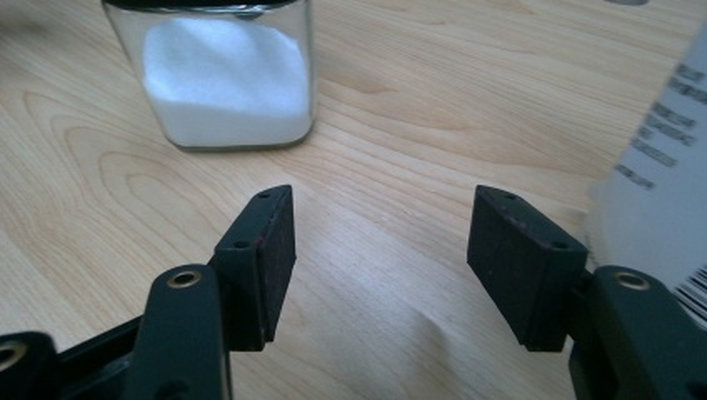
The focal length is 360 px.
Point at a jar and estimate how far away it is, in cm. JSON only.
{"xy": [224, 79], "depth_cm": 14.5}
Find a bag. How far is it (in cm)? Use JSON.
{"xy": [659, 175], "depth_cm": 8.9}
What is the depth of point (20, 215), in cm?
14.3
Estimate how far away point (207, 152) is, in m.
0.168
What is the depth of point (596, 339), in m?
0.065
